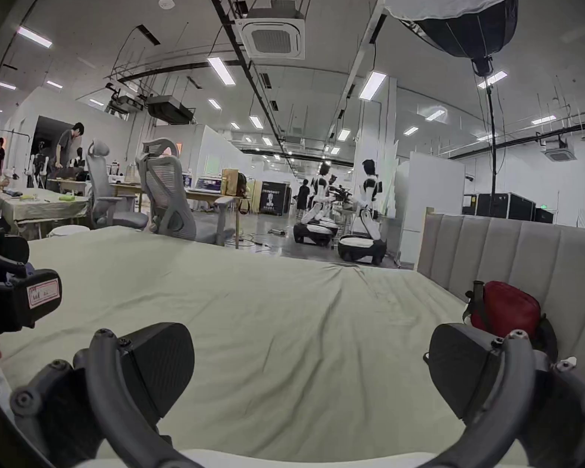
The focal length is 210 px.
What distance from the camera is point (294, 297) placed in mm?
649

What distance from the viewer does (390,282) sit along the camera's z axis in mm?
849

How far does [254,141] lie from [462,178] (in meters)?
7.160

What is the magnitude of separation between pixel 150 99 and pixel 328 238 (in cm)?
665.0

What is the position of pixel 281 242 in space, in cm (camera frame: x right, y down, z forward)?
(-19.1, 15.7, 371.5)

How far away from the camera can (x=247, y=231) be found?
4.235 meters

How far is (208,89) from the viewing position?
5.924 meters

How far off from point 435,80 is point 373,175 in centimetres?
450.7

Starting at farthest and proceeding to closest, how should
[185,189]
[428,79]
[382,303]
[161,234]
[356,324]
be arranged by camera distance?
[428,79] > [185,189] > [161,234] > [382,303] > [356,324]

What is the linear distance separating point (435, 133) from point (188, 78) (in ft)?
28.730

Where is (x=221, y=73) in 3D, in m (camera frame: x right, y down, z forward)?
(-1.613, -3.358, 3.510)

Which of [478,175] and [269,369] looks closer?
[269,369]

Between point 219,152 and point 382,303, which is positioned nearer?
point 382,303

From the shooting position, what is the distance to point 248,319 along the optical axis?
494mm

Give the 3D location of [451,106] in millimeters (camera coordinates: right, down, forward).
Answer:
(5233, -4237, 4817)

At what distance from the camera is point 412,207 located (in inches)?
106.60

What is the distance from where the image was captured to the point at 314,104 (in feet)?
21.145

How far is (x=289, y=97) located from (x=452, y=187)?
6.174 meters

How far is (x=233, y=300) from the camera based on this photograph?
22.63 inches

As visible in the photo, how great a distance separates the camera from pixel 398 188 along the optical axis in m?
3.225

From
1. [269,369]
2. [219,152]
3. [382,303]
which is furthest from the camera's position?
[219,152]

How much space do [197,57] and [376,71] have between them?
4.141 metres

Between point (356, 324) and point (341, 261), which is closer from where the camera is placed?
point (356, 324)
